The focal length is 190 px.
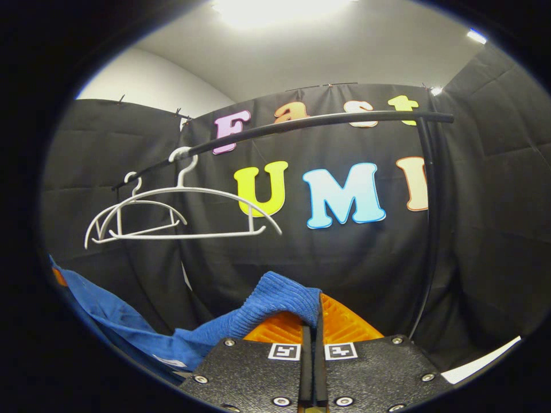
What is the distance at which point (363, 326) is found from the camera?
0.248 ft

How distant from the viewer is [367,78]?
2.016m

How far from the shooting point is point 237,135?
28.7cm

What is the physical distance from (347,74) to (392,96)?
2.030 m

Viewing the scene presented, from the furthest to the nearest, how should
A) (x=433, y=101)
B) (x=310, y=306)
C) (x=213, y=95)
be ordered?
(x=213, y=95) → (x=433, y=101) → (x=310, y=306)

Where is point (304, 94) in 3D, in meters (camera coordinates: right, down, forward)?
(0.144, -0.828, 0.988)

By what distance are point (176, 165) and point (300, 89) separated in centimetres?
106.0

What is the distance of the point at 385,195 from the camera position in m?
0.724

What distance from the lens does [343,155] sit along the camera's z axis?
83.4cm

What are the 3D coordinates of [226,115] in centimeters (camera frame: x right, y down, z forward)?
(-39.9, -75.6, 117.8)

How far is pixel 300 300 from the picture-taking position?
10.8 centimetres

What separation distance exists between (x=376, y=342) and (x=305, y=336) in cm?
3.9

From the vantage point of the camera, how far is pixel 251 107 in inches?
44.05

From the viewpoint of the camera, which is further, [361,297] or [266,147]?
[266,147]

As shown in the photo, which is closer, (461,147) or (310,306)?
(310,306)

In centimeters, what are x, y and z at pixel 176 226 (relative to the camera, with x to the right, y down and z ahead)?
(-68.7, 14.3, 112.4)

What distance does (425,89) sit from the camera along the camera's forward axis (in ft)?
2.245

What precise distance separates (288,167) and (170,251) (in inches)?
37.00

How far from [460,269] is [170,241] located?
1.655 m

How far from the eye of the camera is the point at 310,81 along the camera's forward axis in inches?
92.15

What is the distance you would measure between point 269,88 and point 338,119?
10.513ft

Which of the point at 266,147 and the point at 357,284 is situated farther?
the point at 266,147

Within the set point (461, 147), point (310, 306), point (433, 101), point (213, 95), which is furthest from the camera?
point (213, 95)
